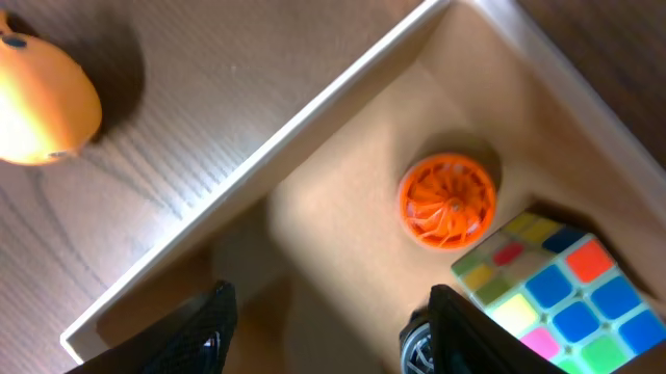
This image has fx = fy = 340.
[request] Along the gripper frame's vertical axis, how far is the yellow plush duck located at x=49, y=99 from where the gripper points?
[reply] Up by 4.2 centimetres
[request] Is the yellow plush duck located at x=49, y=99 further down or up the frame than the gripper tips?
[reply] Up
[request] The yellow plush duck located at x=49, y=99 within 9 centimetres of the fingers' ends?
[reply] No
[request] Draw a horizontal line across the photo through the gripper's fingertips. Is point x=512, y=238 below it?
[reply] No
